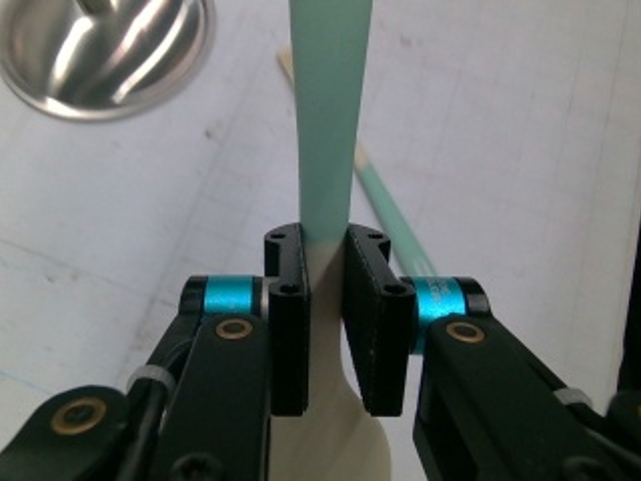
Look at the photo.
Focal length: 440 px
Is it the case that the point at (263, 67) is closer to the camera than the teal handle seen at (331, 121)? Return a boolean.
False
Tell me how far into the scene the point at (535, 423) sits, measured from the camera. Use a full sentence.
Relative to the camera, the point at (535, 423) sits at a depth of 54 millimetres.
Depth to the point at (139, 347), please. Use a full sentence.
The z-distance from the camera to the point at (139, 347) is 224 millimetres.
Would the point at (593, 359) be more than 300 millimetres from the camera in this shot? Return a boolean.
False
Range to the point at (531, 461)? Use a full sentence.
Measured from the camera, the point at (531, 461) is 49 millimetres away.
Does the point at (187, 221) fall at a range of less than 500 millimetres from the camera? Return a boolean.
True
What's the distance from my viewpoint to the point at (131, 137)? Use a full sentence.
Measured from the camera, the point at (131, 137) is 259 millimetres away.
